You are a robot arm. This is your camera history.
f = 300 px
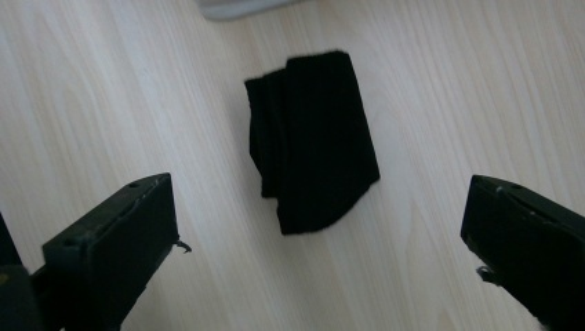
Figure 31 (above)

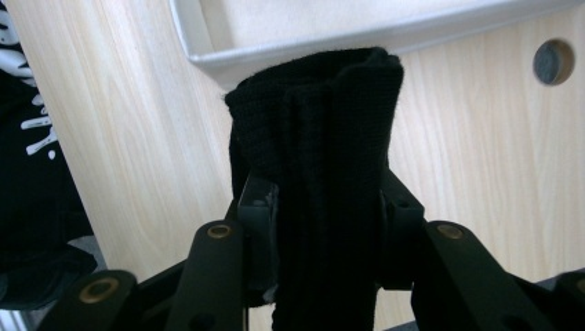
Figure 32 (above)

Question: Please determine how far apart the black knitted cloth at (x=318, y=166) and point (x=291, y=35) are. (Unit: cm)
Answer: 24 cm

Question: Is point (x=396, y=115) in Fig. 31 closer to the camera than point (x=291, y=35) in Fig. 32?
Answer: yes

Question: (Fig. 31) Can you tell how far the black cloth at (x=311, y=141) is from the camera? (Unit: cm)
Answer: 19 cm

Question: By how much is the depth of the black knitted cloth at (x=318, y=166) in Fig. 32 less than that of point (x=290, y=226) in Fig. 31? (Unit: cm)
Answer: 12 cm

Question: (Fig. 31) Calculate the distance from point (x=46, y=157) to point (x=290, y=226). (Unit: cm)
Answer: 16 cm

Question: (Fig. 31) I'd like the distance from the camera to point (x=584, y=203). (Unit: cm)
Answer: 23 cm

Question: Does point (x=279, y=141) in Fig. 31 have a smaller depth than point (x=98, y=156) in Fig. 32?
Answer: yes

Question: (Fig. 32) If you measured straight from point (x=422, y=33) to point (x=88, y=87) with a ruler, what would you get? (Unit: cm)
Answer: 30 cm

